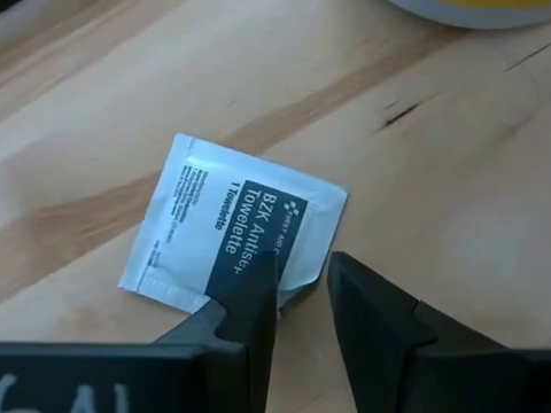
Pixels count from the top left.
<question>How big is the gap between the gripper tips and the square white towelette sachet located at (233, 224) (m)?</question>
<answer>Distance is 0.027 metres.</answer>
